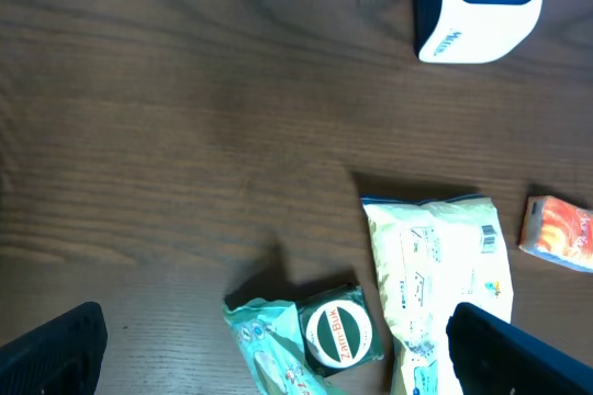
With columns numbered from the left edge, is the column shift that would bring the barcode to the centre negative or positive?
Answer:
negative
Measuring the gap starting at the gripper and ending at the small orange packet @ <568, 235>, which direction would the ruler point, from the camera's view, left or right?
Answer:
right
